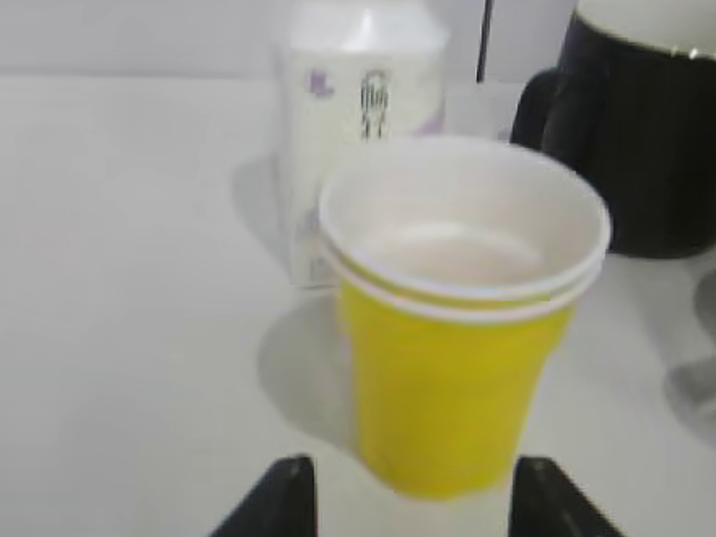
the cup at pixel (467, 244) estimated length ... 97 mm
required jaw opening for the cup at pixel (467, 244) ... 58 mm
